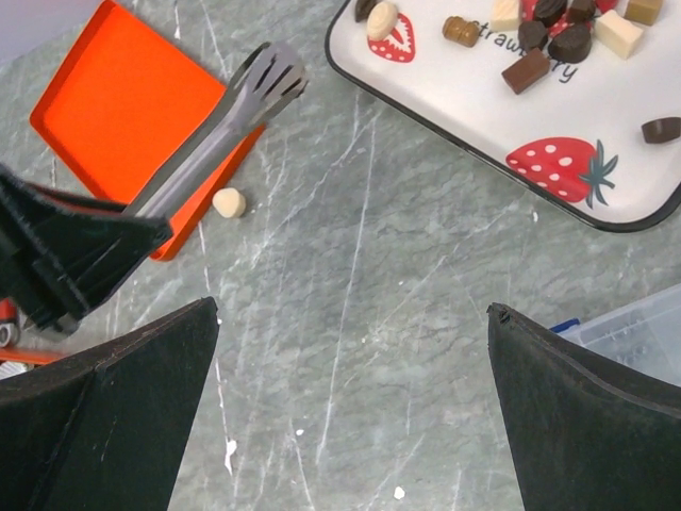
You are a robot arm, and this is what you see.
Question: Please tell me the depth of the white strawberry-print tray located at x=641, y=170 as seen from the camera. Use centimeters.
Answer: 34.9 centimeters

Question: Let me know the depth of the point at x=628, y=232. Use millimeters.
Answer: 337 millimeters

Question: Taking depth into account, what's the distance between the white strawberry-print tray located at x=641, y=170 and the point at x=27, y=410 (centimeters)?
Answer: 40.8 centimeters

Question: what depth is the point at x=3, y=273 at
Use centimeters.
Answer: 24.0 centimeters

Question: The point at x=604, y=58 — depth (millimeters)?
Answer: 371 millimeters

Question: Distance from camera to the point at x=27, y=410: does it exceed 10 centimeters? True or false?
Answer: false

